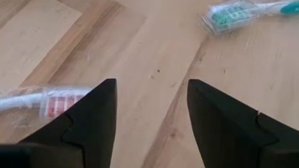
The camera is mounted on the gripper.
Getting the TCP in line with the teal toothbrush at column 277, row 9 takes 11.5 cm right and 0.6 cm up.
Moving straight along its axis, the tool tip reaches the level of the teal toothbrush at column 277, row 9 after 13.0 cm.
